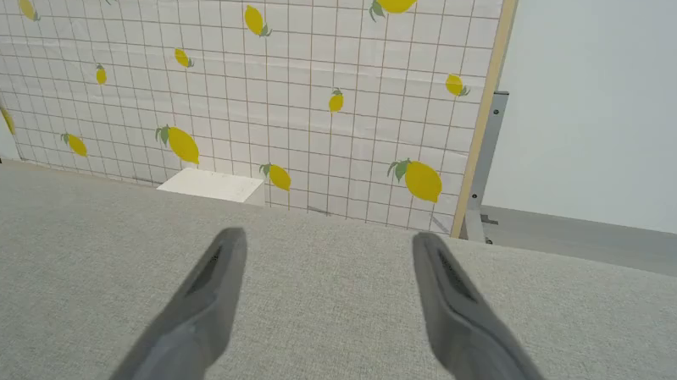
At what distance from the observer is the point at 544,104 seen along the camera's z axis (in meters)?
0.963

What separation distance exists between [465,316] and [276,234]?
343 millimetres

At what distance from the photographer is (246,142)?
987 millimetres

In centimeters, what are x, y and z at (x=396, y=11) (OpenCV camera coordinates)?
(10.6, -33.3, 79.2)

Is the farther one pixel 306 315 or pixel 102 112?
pixel 102 112

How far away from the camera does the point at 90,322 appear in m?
0.286

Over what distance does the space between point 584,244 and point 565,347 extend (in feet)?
2.959

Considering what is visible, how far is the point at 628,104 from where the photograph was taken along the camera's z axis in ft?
3.031

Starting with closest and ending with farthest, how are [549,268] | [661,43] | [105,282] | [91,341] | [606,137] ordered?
1. [91,341]
2. [105,282]
3. [549,268]
4. [661,43]
5. [606,137]

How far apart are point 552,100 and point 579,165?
175mm

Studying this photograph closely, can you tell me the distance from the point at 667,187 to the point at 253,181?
0.961 metres

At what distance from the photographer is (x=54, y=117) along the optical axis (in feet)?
3.569

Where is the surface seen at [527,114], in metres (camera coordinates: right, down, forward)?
(0.431, -0.172, 0.981)

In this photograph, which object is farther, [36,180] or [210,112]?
[210,112]

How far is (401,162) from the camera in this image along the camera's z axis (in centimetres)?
91.6

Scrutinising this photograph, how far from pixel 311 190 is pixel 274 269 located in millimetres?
651

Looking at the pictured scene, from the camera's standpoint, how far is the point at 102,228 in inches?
15.63

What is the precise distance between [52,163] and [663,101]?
1539 mm

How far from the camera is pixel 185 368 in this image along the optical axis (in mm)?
73

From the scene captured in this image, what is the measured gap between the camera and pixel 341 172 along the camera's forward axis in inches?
37.86

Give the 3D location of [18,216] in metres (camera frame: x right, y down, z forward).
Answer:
(-0.335, 0.027, 0.408)

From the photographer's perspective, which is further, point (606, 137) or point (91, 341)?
point (606, 137)

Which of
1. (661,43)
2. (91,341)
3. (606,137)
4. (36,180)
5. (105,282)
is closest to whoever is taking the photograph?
(91,341)
